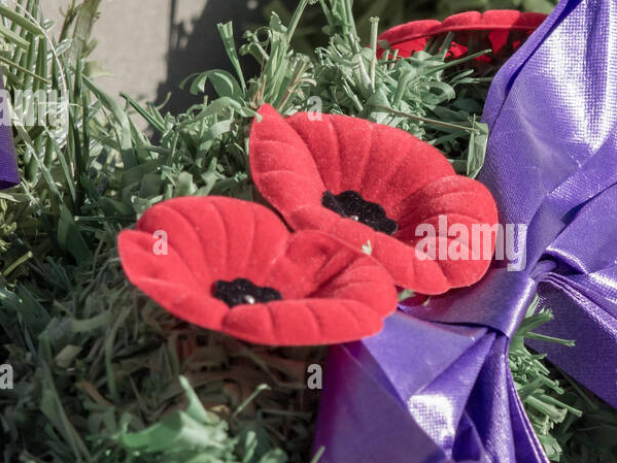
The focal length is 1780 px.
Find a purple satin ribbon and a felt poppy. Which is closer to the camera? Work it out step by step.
Purple satin ribbon: pixel (587, 259), depth ~ 30.5 cm
Felt poppy: pixel (254, 274), depth ~ 27.6 cm
Compare the depths: 27.6 < 30.5
Answer: felt poppy
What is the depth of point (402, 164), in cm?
29.7
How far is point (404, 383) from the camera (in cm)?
27.2
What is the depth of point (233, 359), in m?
0.282
